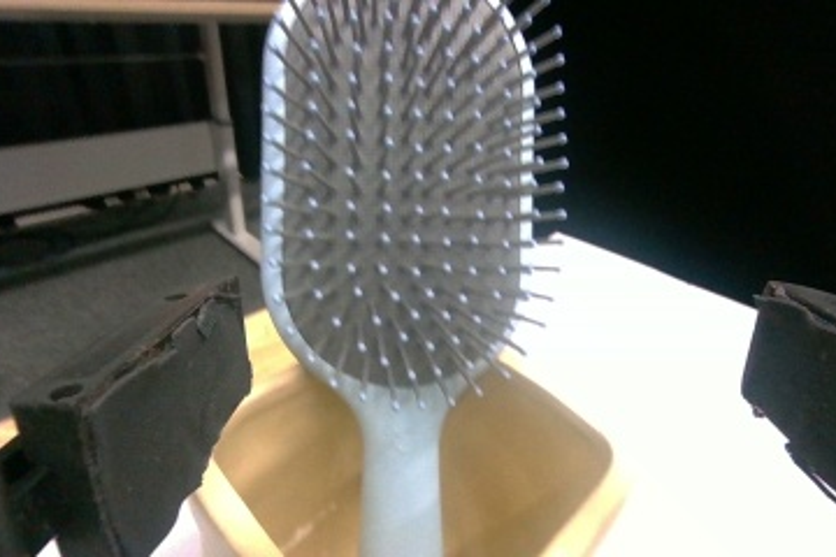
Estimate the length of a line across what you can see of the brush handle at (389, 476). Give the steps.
True size ≈ 2.0 cm
Opposite edges: (363, 476), (437, 476)
Apparent size = 437 − 363 = 74 px
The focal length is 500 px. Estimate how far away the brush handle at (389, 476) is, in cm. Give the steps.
Distance = focal length × true size ÷ apparent size = 500 × 2.0 ÷ 74 = 13.5 cm
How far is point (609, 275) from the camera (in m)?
0.42
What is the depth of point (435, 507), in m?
0.14
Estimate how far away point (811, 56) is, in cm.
39.5
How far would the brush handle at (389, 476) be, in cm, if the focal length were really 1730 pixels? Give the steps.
Distance = focal length × true size ÷ apparent size = 1730 × 2.0 ÷ 74 = 46.8 cm
